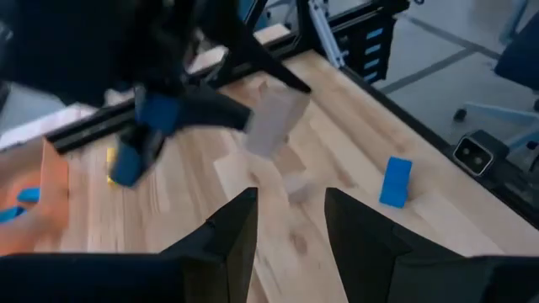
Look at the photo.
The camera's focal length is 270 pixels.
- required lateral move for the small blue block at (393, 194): right
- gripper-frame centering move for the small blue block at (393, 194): right 15 centimetres; down 12 centimetres
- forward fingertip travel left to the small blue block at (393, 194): 22 centimetres
